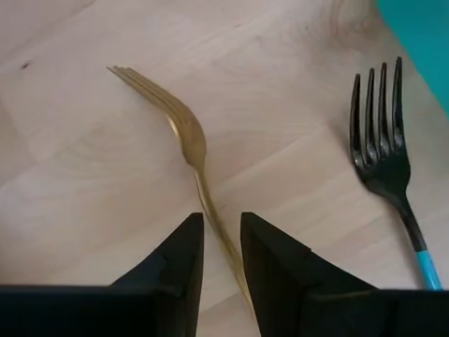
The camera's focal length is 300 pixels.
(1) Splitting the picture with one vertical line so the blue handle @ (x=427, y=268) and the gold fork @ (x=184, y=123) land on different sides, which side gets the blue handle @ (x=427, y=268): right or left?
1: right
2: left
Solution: 1
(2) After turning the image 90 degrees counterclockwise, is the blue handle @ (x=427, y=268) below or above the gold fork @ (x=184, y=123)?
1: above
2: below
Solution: 1
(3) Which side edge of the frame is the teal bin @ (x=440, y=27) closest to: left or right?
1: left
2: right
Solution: 2
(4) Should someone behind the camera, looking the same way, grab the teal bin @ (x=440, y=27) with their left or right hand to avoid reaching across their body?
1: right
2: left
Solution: 1
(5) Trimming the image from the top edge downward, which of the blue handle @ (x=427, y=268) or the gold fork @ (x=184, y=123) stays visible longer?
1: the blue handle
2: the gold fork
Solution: 1
